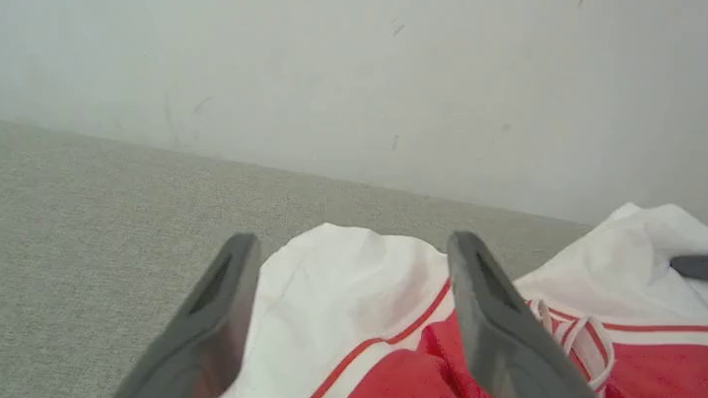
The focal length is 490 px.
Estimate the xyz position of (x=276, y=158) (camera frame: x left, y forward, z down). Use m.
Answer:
(0.093, 0.594, -0.049)

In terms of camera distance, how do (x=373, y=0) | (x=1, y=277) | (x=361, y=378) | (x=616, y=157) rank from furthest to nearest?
(x=616, y=157)
(x=373, y=0)
(x=1, y=277)
(x=361, y=378)

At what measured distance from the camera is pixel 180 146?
58.8 cm

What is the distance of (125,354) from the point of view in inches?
8.93

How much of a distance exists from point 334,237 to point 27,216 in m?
0.187

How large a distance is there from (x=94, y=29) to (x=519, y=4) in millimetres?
449

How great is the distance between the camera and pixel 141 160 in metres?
0.403

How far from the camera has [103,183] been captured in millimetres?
352

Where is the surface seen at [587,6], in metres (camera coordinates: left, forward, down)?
(-0.248, 0.502, -0.205)

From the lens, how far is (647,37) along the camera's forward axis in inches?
20.41

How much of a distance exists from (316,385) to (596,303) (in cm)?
16.3

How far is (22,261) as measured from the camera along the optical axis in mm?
267

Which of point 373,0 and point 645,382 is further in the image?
point 373,0

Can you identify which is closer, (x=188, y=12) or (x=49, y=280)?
(x=49, y=280)

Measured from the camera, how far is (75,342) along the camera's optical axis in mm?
227

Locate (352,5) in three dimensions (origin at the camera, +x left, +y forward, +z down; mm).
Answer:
(2, 503, -202)

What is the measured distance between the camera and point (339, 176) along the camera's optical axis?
0.607 metres

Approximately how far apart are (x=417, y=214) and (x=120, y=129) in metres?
0.374

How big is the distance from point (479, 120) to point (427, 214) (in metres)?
0.203

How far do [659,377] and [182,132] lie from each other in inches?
20.36

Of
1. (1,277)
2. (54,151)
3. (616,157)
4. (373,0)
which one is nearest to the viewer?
(1,277)

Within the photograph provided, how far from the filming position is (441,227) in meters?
0.400
